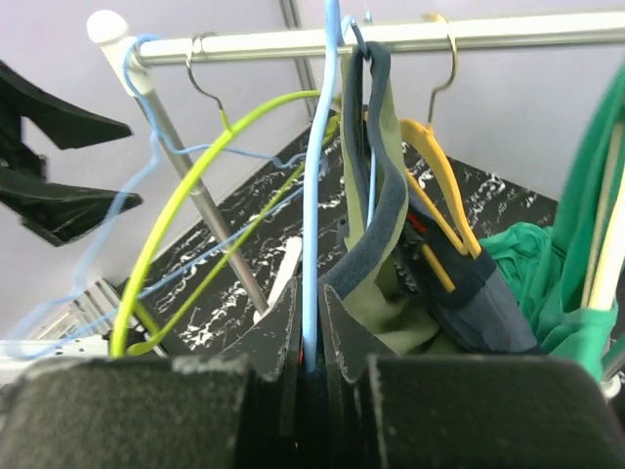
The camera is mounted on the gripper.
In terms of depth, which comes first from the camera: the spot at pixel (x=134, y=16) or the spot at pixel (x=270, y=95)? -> The spot at pixel (x=134, y=16).
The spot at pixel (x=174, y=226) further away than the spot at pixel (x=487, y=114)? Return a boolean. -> true
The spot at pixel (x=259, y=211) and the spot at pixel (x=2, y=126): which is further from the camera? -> The spot at pixel (x=259, y=211), I'd say.
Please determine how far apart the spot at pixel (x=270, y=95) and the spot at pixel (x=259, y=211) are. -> approx 322 mm
